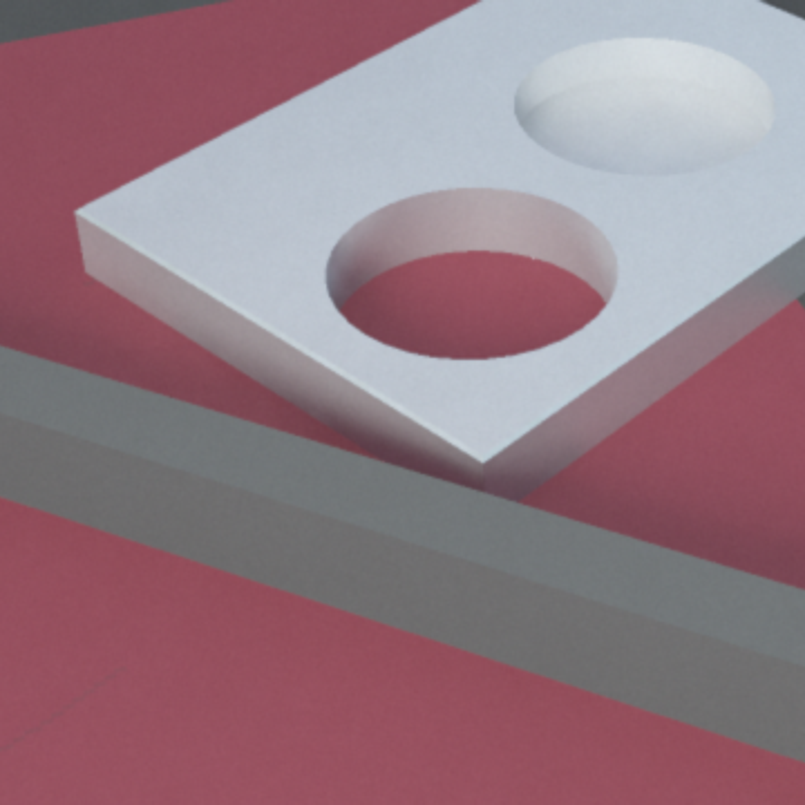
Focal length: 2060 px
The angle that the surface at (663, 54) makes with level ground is 90°.
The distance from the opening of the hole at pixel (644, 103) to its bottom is 0.7 cm.
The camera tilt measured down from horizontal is 39°.
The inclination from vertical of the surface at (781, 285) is 0°.
